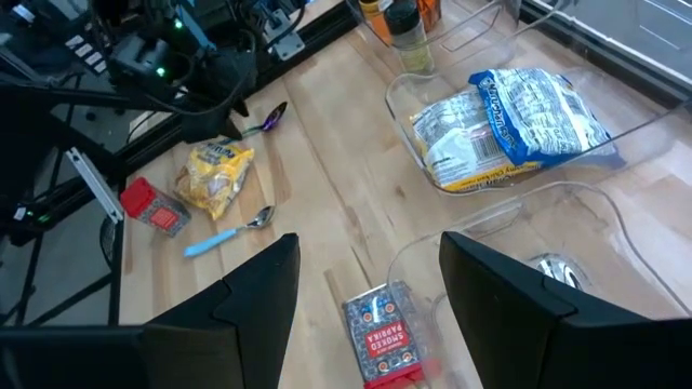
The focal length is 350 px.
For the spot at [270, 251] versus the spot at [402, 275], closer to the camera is the spot at [270, 251].
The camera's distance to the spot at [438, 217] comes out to 394 millimeters.
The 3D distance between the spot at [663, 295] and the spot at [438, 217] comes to 197 millimeters.
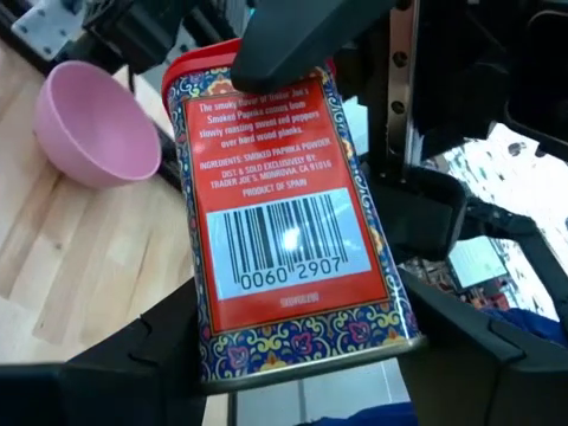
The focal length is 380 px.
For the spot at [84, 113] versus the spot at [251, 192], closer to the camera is the spot at [251, 192].
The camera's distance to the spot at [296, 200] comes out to 80 millimeters.
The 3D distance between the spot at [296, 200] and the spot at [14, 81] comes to 480 millimeters.
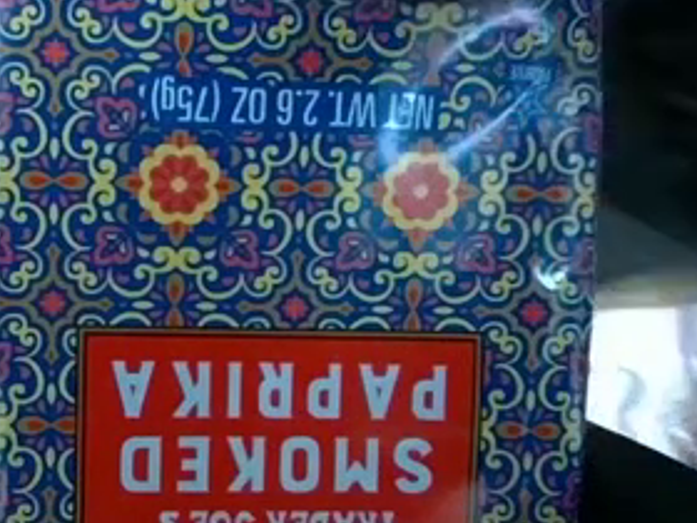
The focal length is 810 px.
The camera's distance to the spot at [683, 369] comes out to 555 millimeters.
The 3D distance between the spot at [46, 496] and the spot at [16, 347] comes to 14 millimeters.
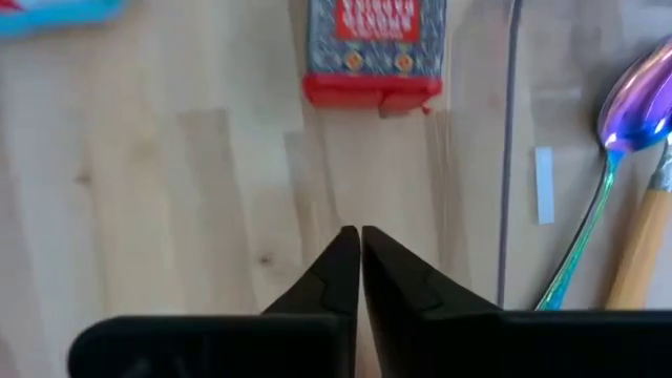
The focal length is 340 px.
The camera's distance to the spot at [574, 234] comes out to 199 millimeters.
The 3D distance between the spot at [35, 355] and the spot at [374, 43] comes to 269 millimeters.
